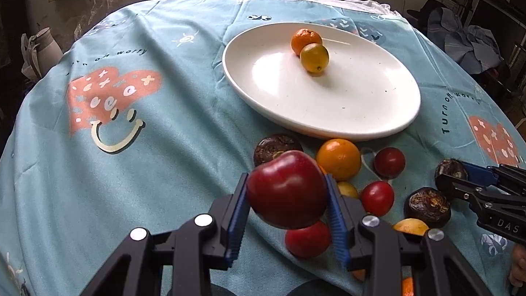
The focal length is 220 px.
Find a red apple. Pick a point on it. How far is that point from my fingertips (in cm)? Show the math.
Where the fingertips would meet: at (286, 179), depth ≈ 13.1 cm
Red apple: at (287, 188), depth ≈ 9.1 cm
Forward = object depth - fingertip depth = 9.1 - 13.1 = -4.0 cm
Right of the fingertips ≈ 0.0 cm
Down from the fingertips ≈ -0.6 cm
Total distance = sqrt(forward^2 + right^2 + down^2) = sqrt((-4.0)^2 + 0.0^2 + (-0.6)^2) = 4.0 cm
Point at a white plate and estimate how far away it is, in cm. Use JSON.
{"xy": [359, 123], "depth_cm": 23.4}
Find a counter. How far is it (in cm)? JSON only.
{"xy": [140, 145], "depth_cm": 18.1}
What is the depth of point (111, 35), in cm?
33.8
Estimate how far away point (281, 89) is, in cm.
25.9
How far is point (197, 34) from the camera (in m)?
0.329
